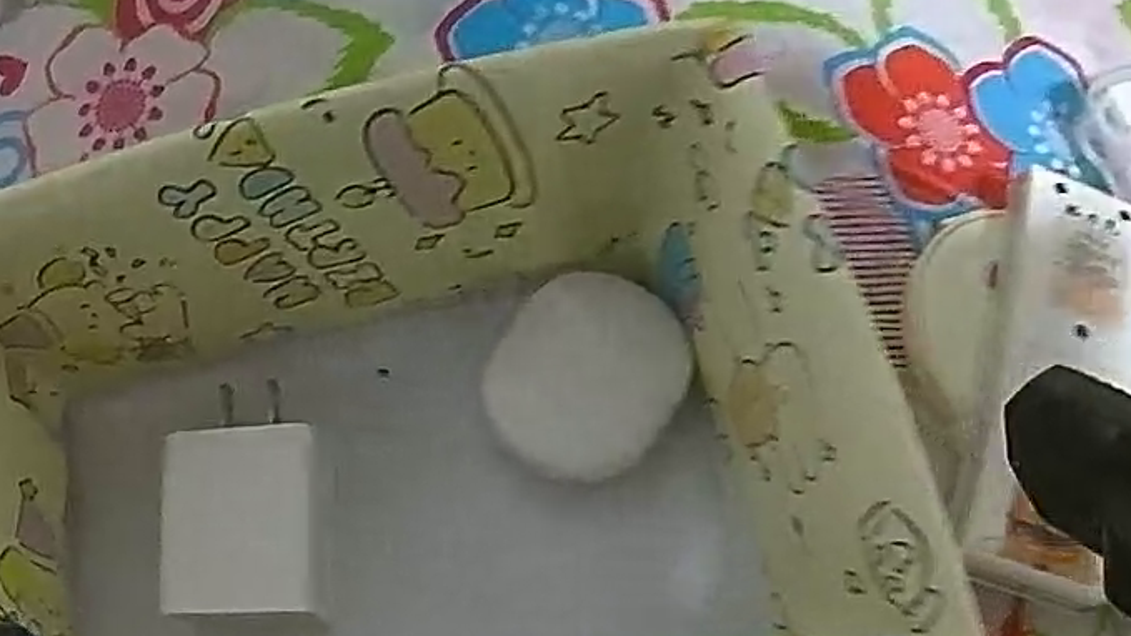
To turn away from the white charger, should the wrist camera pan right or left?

Right

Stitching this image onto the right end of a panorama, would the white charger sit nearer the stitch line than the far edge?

Yes

